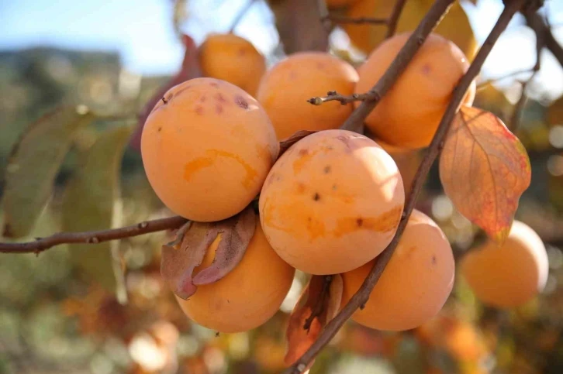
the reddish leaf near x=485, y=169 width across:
4 centimetres
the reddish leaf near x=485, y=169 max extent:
7 centimetres
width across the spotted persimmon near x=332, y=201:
6 centimetres
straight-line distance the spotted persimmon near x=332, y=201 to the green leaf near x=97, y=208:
25 centimetres
